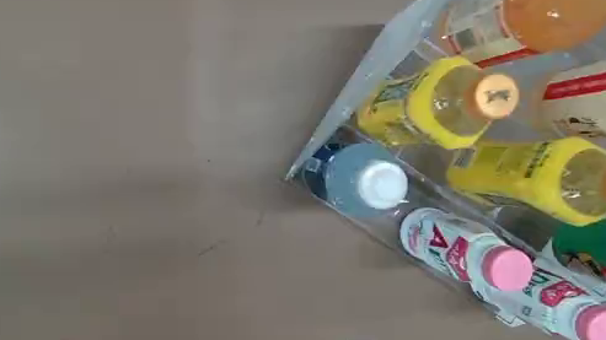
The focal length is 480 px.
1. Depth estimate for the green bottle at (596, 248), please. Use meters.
0.465 meters.
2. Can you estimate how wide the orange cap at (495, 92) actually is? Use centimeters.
3.1 centimeters.
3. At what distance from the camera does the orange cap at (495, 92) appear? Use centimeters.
29.9 centimeters.
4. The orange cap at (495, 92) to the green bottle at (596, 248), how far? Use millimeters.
281 millimeters.
